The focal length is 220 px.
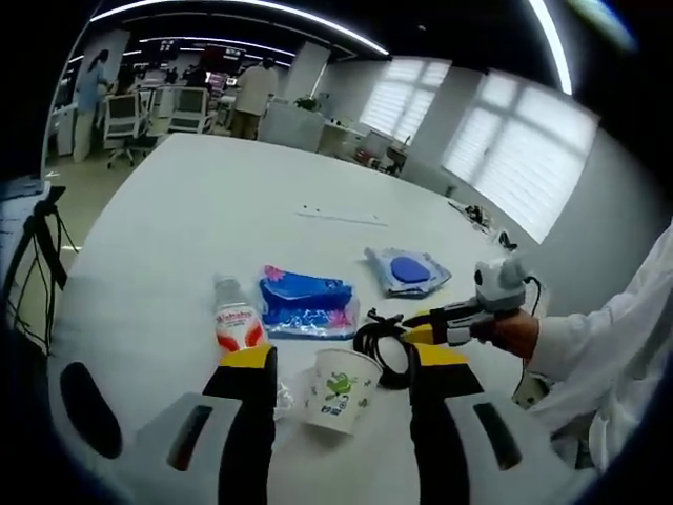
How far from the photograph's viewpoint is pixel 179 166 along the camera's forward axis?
17.86 inches

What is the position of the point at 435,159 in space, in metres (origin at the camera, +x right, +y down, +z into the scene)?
(1.295, -1.271, 2.721)

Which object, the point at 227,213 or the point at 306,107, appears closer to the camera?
the point at 227,213

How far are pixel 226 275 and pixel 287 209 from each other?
0.246 meters

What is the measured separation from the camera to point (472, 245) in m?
0.904

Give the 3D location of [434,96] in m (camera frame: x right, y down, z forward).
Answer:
(1.422, -2.389, 2.610)

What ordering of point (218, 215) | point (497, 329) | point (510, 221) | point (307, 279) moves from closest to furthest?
point (497, 329) → point (307, 279) → point (218, 215) → point (510, 221)

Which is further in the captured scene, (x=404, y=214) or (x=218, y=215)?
(x=404, y=214)

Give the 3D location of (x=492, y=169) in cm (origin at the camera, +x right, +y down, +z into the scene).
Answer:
(176.0, -94.8, 205.1)

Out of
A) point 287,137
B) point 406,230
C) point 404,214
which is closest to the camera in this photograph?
point 406,230

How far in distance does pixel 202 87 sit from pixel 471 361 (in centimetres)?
266.6

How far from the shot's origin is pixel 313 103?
3.015 meters

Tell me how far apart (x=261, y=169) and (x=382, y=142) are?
276.9cm

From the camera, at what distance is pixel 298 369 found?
226mm

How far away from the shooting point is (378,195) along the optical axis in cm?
85.6

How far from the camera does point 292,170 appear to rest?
2.314ft

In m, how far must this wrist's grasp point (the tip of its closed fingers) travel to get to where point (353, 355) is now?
0.092

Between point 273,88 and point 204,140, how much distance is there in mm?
2002

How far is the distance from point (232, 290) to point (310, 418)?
156 mm

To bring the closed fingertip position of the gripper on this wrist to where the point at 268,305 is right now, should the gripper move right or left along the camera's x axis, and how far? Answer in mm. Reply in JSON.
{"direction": "left", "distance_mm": 90}

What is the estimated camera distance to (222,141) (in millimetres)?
722

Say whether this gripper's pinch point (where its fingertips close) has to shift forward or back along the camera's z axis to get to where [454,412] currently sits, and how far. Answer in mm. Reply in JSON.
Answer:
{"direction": "back", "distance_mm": 72}

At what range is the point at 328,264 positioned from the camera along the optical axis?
0.400 metres

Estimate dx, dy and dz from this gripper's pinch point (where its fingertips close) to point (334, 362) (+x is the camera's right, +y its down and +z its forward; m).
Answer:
(-0.005, 0.056, 0.069)

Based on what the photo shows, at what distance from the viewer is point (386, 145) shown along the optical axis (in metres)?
2.886

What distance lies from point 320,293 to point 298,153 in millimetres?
822
